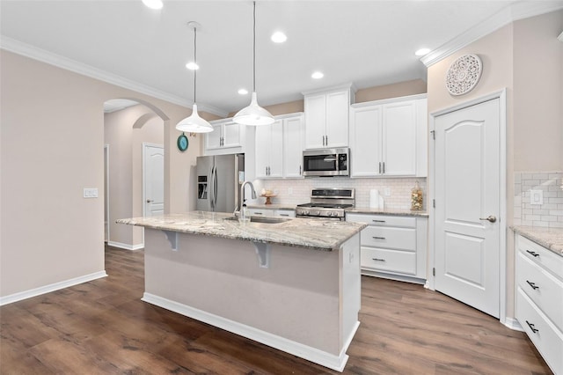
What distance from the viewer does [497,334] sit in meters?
2.20

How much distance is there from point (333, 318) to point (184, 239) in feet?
5.03

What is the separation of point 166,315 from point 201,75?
3022mm

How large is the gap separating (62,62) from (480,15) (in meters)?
4.49

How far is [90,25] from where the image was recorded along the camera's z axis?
2.58 m

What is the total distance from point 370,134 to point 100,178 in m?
3.80

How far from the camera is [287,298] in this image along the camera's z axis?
200cm

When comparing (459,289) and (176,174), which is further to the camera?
(176,174)

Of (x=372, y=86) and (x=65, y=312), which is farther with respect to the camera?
(x=372, y=86)

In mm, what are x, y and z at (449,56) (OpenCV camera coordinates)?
(1840, -1427, 2953)

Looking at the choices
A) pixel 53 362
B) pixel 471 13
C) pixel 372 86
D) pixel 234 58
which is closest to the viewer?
pixel 53 362

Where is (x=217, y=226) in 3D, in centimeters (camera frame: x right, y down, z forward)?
(-51, 31, 217)

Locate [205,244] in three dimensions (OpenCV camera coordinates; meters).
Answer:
(-0.69, 0.51, 2.44)

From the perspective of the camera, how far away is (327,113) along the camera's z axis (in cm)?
418

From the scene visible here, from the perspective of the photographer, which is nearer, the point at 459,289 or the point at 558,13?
the point at 558,13

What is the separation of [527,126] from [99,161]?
15.6 ft

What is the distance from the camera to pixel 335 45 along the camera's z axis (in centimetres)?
294

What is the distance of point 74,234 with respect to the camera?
11.2 feet

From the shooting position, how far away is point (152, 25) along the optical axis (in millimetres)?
2582

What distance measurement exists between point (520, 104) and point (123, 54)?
4052mm

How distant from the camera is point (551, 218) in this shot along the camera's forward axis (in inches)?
86.7

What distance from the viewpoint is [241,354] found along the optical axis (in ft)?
6.44

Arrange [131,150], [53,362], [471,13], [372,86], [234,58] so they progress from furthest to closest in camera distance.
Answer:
[131,150]
[372,86]
[234,58]
[471,13]
[53,362]
